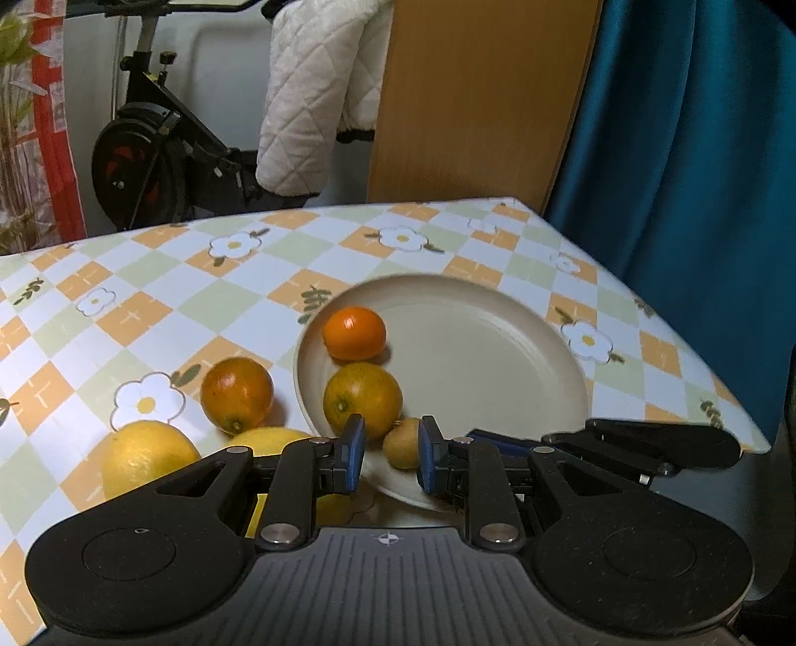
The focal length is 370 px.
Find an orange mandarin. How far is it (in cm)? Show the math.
Position in the image: (354, 333)
Endpoints: (322, 338), (385, 329)
Size in the image = √((385 - 322)² + (338 - 329)²) = 64 px
Actual size ≈ 4.1 cm
Depth = focal length · actual size / size in the image = 370 · 4.1 / 64 = 23.7 cm
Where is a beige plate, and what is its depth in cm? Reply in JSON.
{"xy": [498, 348], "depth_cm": 27.4}
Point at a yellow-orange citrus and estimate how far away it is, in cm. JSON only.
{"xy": [362, 400], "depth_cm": 18.6}
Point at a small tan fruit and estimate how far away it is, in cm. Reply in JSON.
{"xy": [403, 443], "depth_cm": 17.9}
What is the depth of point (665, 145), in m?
0.365
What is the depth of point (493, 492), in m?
0.075
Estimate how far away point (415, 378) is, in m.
0.248
